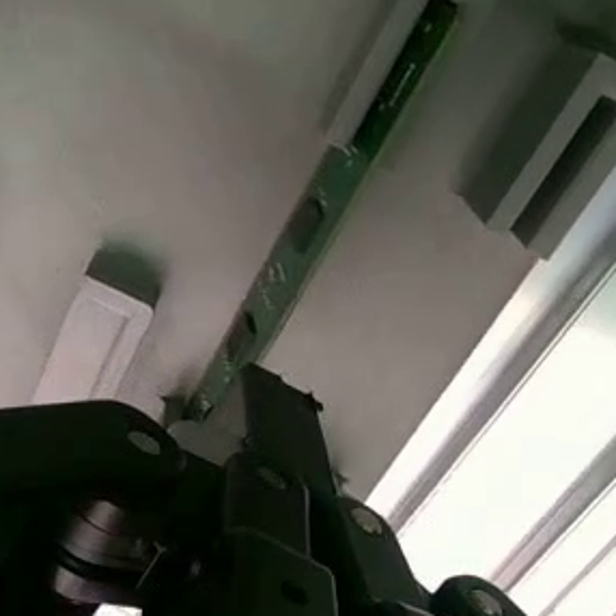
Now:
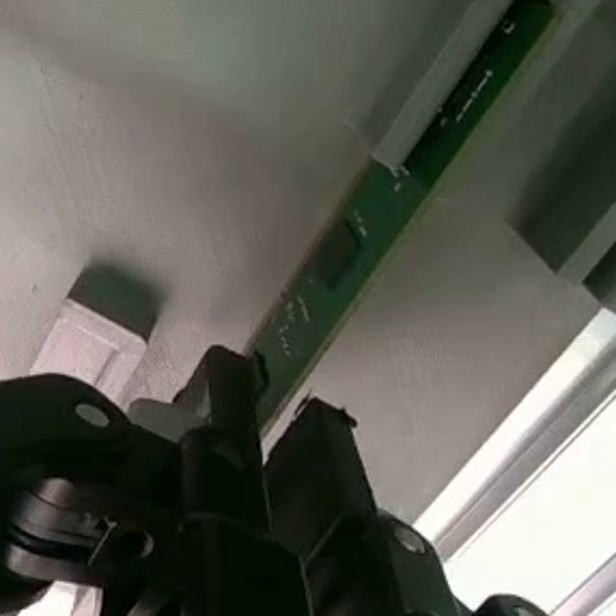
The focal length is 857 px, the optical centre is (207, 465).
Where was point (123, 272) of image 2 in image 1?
[131, 250]
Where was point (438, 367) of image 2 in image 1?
[403, 317]
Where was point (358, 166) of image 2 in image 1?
[322, 150]
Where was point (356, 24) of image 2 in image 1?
[309, 32]
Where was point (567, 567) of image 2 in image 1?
[537, 492]
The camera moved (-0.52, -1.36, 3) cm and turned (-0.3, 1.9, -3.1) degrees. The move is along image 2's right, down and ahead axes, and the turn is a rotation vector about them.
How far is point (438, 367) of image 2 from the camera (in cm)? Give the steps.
In image 1: (403, 317)
Lens distortion: small
Corrected for the turn = (403, 317) rotated by (0.3, -1.9, 3.1) degrees = (381, 323)
Shift in x = 381 - 438 = -57 px
Pixels from centre = 381 - 207 = 174 px
Depth = (focal length * move right - pixels from centre * move ahead) / shift = (857 * (-0.52) - 174 * 3) / (-57) = (-445.64 - 522) / (-57) = -967.64 / (-57) = 17.0 cm
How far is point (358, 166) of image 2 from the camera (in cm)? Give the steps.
In image 1: (322, 150)
Lens distortion: small
Corrected for the turn = (322, 150) rotated by (0.3, -1.9, 3.1) degrees = (310, 152)
Shift in x = 310 - 358 = -48 px
Pixels from centre = 310 - 207 = 103 px
Depth = (focal length * move right - pixels from centre * move ahead) / shift = (857 * (-0.52) - 103 * 3) / (-48) = (-445.64 - 309) / (-48) = -754.64 / (-48) = 15.7 cm
